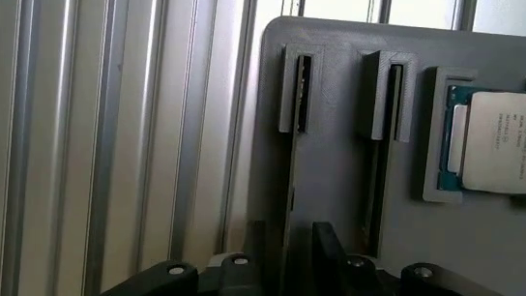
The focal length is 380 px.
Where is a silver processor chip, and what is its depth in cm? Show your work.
Position in the image: (511, 132)
Edge pixels: (503, 192), (515, 93)
Apparent span = sqrt((515 - 503)^2 + (192 - 93)^2) = 100 px
Real span: about 4.2 cm
Distance = focal length * real span / apparent span = 380 * 4.2 / 100 = 16.0 cm
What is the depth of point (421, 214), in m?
0.173
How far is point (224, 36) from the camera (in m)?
0.176
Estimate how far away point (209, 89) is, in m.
0.177
